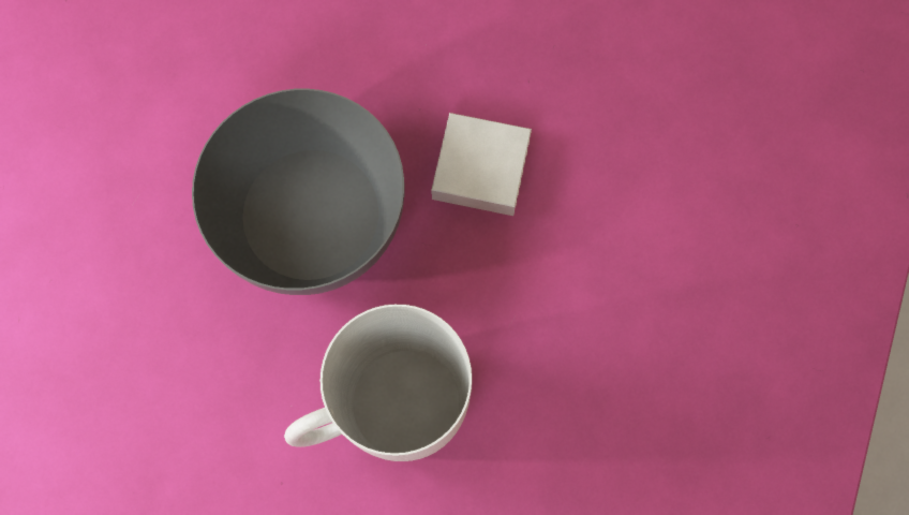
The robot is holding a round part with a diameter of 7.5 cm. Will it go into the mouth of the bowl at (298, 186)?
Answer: Yes
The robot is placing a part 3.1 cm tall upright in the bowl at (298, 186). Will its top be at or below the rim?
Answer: Yes
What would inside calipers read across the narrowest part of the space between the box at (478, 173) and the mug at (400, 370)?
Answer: 11.2 cm
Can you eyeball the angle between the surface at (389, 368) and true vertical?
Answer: 90°
